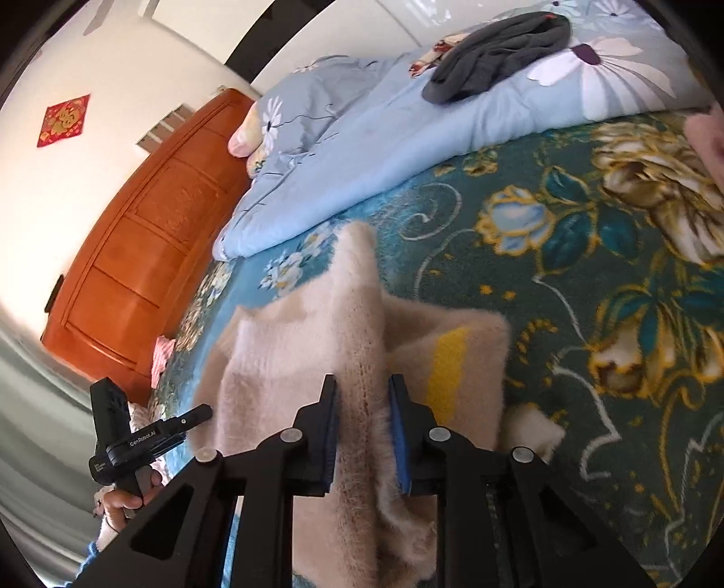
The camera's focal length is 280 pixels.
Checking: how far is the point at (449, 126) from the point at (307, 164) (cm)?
44.3 cm.
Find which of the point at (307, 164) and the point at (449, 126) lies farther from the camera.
The point at (307, 164).
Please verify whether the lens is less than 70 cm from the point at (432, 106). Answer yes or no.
Yes.
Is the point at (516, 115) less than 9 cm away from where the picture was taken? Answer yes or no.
No.
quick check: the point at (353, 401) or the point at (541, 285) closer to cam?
The point at (353, 401).
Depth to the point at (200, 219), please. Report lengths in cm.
106.0 cm.
